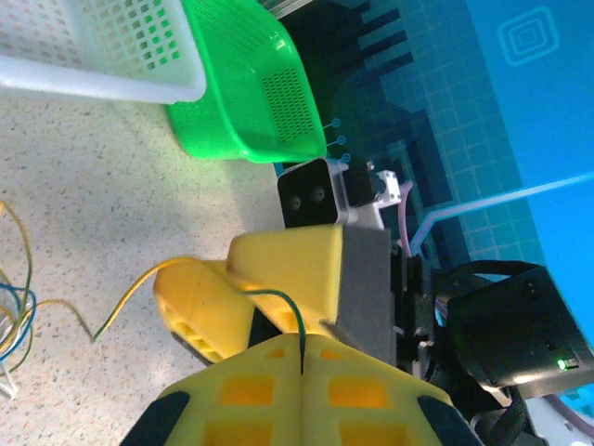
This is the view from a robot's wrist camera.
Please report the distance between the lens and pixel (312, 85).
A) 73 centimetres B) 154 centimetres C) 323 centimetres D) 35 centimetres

A

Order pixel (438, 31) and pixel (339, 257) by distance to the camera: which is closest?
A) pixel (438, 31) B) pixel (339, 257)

B

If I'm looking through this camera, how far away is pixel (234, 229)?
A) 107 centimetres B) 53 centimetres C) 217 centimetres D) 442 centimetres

B

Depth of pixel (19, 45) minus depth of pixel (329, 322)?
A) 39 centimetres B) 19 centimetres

B

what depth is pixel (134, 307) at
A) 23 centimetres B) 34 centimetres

B

